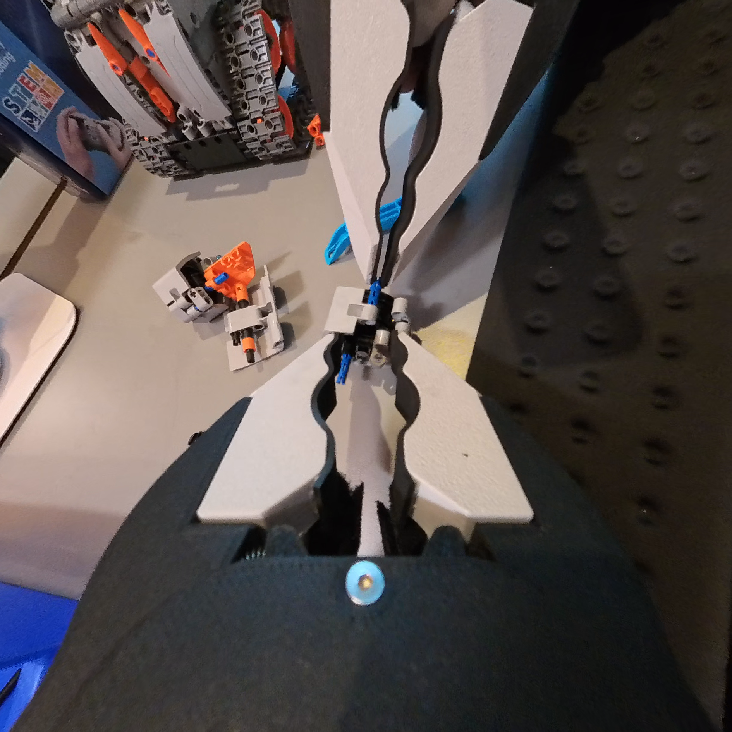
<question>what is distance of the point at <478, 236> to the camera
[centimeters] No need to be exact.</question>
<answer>19</answer>
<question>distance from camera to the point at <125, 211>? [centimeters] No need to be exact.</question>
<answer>32</answer>
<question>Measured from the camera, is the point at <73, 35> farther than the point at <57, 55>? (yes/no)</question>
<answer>No.</answer>
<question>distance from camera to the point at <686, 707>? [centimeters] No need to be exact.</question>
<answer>4</answer>
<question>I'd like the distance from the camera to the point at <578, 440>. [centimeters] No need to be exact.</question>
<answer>12</answer>
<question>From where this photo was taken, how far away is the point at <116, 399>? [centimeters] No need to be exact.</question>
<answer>24</answer>
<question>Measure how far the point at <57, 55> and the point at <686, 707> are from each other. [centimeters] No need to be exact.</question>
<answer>50</answer>
